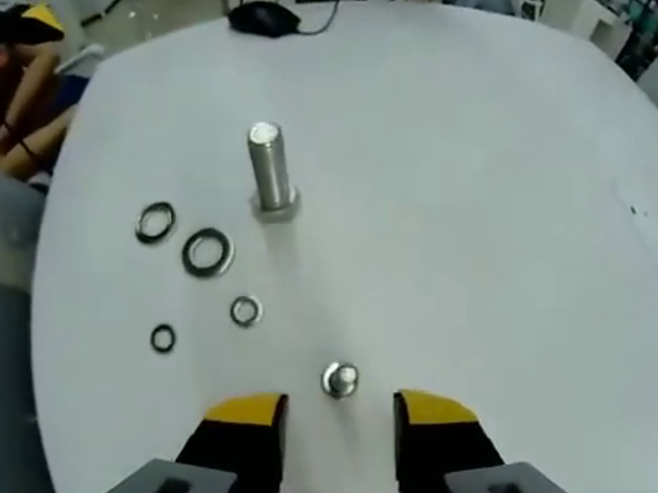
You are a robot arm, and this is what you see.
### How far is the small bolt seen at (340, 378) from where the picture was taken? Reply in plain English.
The picture puts the small bolt seen at (340, 378) at a depth of 16.6 cm.

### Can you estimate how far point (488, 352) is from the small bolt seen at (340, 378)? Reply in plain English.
Going straight from the small bolt seen at (340, 378) to point (488, 352) covers 9.4 cm.

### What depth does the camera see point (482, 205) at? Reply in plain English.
From the lens, point (482, 205) is about 22.5 cm away.

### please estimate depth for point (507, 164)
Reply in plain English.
The distance between the camera and point (507, 164) comes out to 24.7 cm.

